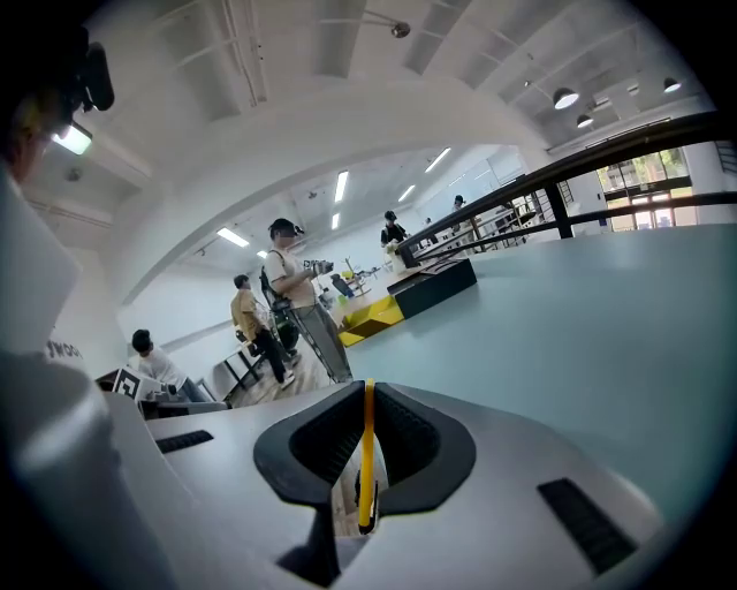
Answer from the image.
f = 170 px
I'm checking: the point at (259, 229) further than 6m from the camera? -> no
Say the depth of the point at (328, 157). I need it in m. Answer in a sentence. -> The distance between the lens and the point at (328, 157) is 1.52m.
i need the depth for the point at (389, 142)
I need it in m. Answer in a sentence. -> Along the camera's viewing axis, the point at (389, 142) is 1.69m out.
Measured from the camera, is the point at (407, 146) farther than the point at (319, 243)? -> no
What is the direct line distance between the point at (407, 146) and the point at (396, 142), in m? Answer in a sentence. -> distance from the point at (407, 146) to the point at (396, 142) is roughly 0.20m
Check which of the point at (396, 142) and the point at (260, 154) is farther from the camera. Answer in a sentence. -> Of the two, the point at (396, 142) and the point at (260, 154), the farther is the point at (396, 142).
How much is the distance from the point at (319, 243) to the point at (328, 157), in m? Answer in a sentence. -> The real-world distance between the point at (319, 243) and the point at (328, 157) is approximately 3.89m.
